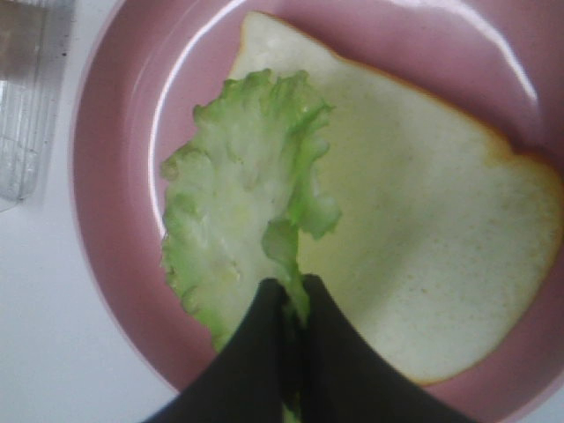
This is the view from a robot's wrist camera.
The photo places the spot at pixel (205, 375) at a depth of 75 mm.
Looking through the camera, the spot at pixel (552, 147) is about 146 mm away.
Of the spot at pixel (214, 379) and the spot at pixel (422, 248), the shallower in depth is the spot at pixel (214, 379).
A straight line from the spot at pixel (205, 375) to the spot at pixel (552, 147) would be 132 mm long.
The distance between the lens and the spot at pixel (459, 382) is 166 mm.
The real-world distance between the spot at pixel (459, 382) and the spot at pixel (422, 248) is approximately 58 mm.
